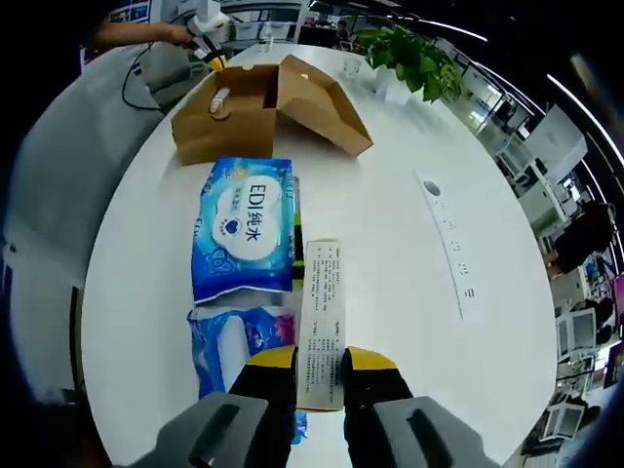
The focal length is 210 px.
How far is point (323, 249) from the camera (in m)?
0.141
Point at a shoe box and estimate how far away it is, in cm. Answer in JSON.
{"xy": [210, 132], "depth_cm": 22.2}
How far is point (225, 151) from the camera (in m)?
0.261
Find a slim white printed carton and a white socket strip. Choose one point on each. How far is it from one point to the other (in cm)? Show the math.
Slim white printed carton: at (322, 317), depth ≈ 11.6 cm
White socket strip: at (448, 243), depth ≈ 30.0 cm
Offset across the image ≈ 22.2 cm
Depth offset = 30.0 - 11.6 = 18.4 cm
Distance = √(offset across the image² + depth offset²) = √(22.2² + 18.4²) = 28.8 cm
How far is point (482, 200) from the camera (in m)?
0.405
